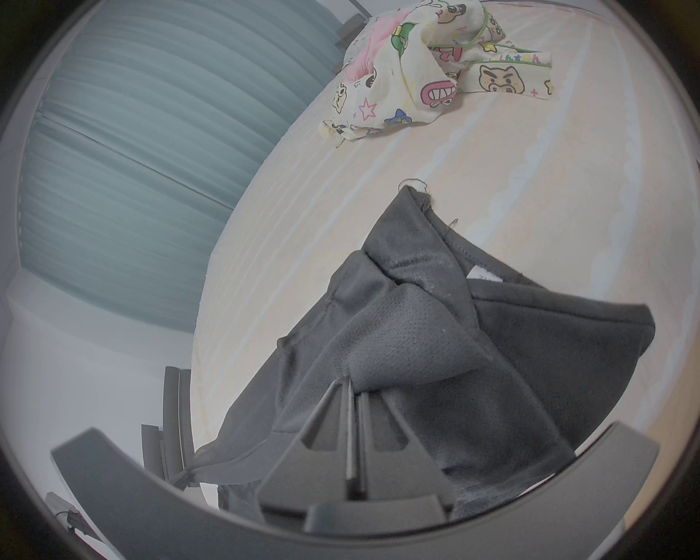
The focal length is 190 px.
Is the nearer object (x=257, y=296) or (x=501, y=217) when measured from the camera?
(x=501, y=217)

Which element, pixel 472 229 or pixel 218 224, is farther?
pixel 218 224

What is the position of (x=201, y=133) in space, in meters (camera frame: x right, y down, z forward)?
(-1.022, -1.017, 0.874)

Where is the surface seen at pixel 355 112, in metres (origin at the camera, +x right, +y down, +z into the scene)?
(0.007, -0.210, 0.187)

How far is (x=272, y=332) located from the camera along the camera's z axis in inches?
9.13

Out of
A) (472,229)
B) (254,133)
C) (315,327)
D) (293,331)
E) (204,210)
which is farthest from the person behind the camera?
(204,210)

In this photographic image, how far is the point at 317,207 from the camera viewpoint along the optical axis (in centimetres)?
26.0

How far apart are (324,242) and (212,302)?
0.604 metres

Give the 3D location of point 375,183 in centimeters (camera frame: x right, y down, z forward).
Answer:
(2.8, -10.5, 19.1)

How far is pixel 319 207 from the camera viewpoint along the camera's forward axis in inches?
9.99

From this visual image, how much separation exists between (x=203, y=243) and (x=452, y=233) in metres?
1.842

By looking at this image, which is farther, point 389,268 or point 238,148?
point 238,148

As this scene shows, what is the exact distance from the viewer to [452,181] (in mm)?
129

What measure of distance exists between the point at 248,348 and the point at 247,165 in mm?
1448

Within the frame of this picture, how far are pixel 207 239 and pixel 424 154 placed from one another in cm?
177.1

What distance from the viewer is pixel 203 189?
3.670 feet

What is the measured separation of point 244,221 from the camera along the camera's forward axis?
61.8cm

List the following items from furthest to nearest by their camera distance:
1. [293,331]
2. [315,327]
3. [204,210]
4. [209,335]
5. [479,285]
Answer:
[204,210]
[209,335]
[293,331]
[315,327]
[479,285]

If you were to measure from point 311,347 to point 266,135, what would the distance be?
155.7 centimetres

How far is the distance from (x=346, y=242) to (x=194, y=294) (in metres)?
2.104

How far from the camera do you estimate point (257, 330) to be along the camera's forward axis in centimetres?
26.5

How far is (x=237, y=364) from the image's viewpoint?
28.3 centimetres

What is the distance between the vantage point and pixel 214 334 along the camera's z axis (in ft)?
1.489
